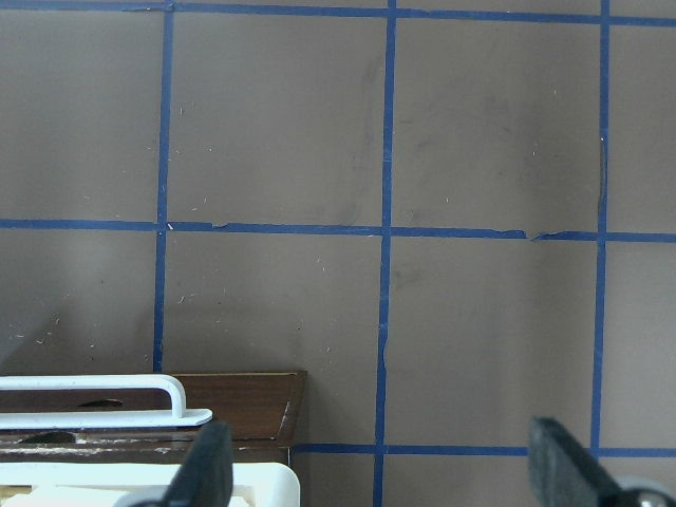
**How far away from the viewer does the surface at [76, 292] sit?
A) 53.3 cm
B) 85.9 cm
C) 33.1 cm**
A)

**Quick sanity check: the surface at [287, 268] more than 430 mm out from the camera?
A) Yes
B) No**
A)

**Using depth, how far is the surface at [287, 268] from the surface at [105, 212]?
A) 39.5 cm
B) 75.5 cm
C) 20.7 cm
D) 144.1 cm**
C)

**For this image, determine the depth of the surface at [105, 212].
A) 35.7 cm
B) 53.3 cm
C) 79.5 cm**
B)

